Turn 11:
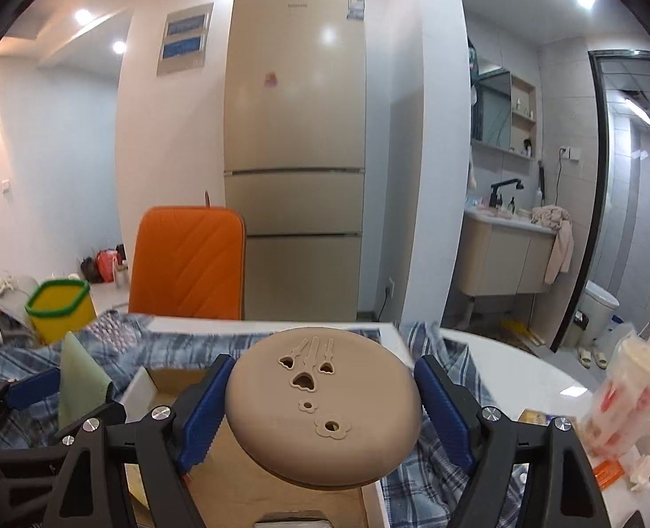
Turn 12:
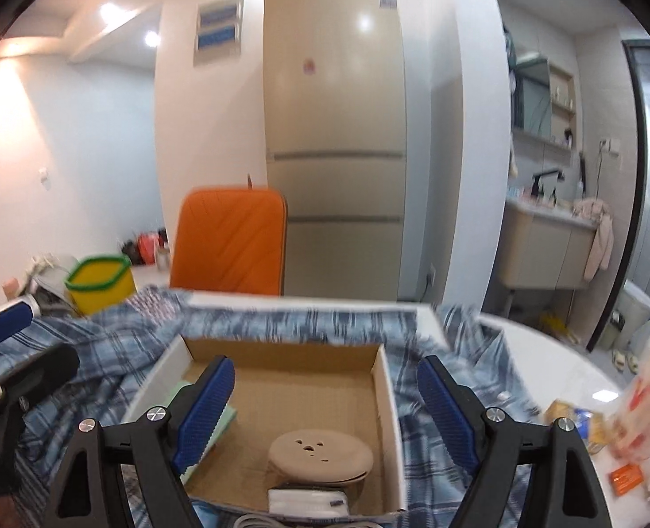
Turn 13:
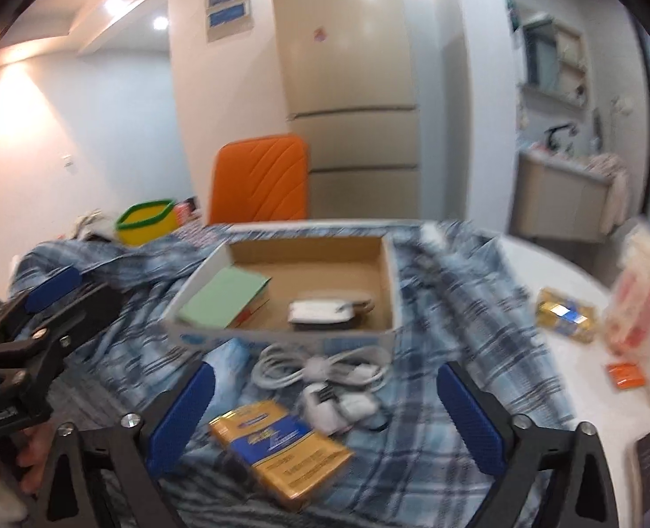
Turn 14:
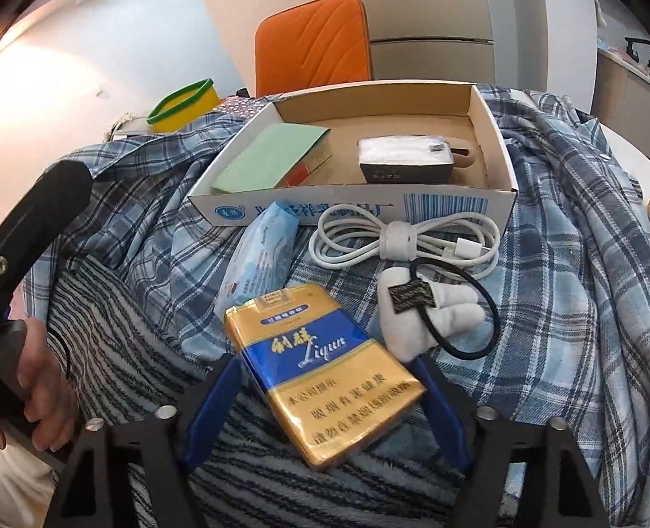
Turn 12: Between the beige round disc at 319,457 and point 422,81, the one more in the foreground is the beige round disc at 319,457.
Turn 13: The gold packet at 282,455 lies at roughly 132 mm from the camera.
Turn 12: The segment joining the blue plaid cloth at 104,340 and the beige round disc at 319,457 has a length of 320 mm.
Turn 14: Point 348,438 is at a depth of 75 mm.
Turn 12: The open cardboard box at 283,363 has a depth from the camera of 294 mm.
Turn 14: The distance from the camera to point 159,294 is 200 mm.
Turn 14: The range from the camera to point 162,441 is 53 mm.
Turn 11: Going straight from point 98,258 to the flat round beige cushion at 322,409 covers 3119 mm.
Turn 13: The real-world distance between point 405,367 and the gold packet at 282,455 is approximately 133 mm.
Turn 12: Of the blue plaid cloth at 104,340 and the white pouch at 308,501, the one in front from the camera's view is the white pouch.
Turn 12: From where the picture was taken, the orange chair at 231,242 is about 525 mm away.
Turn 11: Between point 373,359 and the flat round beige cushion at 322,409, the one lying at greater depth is point 373,359.
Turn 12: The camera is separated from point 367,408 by 247 mm.
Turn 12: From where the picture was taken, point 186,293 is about 471 mm away.
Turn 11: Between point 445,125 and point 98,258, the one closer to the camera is point 445,125.
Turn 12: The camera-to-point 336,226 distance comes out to 1034 mm.
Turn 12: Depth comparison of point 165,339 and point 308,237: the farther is point 308,237.
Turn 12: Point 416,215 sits 1521 mm from the camera.
